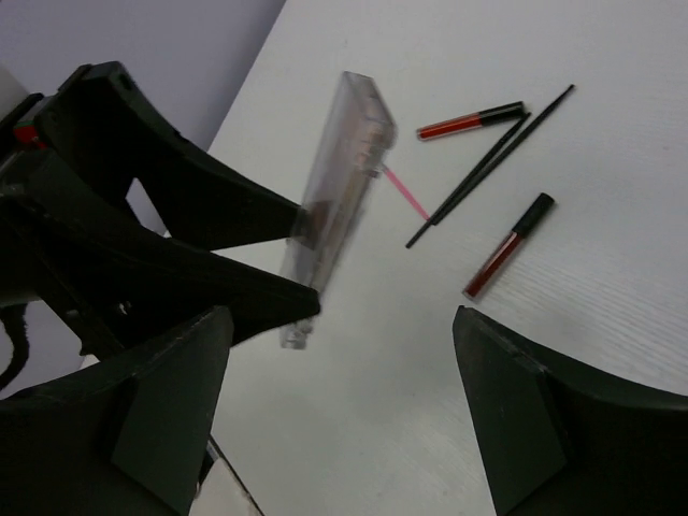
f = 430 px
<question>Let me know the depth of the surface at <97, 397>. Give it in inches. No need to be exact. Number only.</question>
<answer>3</answer>
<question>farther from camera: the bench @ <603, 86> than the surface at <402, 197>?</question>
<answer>No</answer>
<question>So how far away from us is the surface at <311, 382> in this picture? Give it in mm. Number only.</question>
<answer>431</answer>
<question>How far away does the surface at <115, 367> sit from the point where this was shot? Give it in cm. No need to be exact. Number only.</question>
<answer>9</answer>
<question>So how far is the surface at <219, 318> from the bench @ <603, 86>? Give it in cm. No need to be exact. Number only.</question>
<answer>36</answer>
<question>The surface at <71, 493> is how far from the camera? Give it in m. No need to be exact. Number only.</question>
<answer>0.07</answer>
